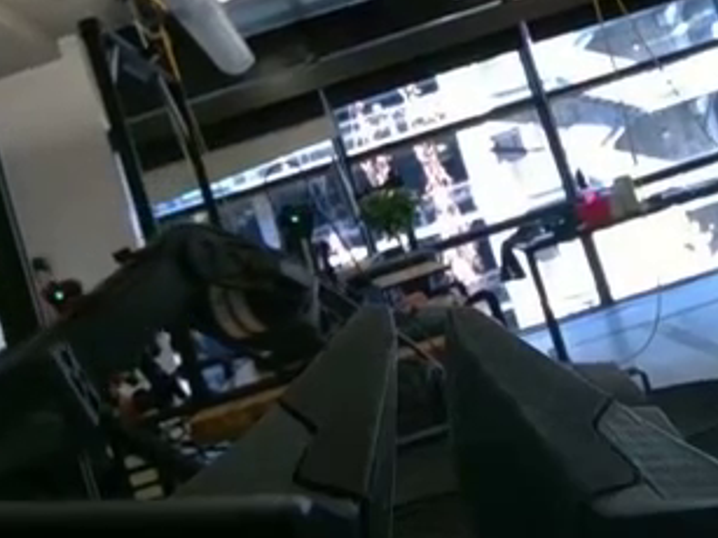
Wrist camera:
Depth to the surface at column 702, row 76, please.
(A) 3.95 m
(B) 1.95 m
A
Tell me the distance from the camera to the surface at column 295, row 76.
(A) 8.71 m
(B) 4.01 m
B
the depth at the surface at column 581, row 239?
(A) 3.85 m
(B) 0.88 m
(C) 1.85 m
A
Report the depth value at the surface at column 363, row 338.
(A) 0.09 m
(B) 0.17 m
A
